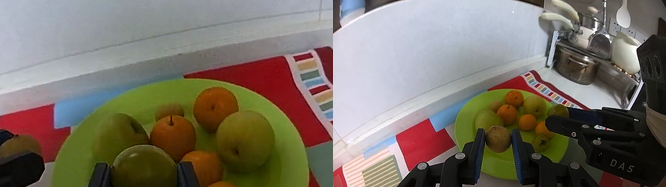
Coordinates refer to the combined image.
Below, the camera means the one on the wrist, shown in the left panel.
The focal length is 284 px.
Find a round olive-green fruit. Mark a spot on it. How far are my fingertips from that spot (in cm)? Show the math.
Where the fingertips would meet: at (145, 171), depth ≈ 12.9 cm
Round olive-green fruit: at (144, 176), depth ≈ 10.8 cm
Forward = object depth − fingertip depth = 10.8 − 12.9 = -2.1 cm
Right of the fingertips ≈ -0.1 cm
Down from the fingertips ≈ -0.4 cm
Total distance = √(forward² + right² + down²) = √((-2.1)² + (-0.1)² + (-0.4)²) = 2.1 cm
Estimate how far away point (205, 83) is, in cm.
30.1
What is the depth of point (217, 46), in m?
0.318
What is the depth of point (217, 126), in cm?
24.5
